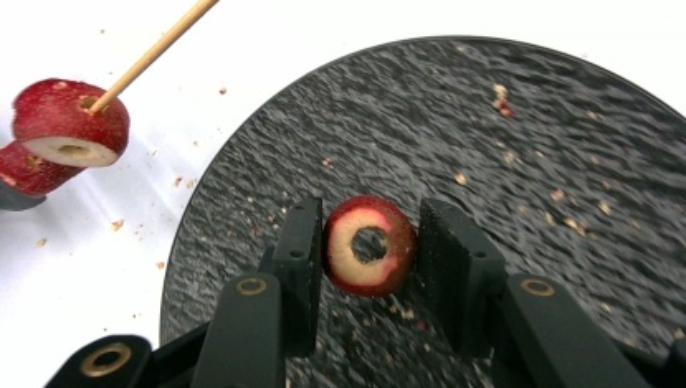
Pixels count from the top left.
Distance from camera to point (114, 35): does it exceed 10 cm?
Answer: yes
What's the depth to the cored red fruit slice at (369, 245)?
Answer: around 11.5 cm
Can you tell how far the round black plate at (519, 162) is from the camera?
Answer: around 13.7 cm
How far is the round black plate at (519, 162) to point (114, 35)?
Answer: around 24.7 cm
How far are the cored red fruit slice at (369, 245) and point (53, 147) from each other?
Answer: around 10.4 cm
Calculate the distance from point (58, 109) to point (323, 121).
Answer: around 9.2 cm
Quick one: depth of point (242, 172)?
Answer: around 15.7 cm
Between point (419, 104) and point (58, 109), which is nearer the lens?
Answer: point (58, 109)
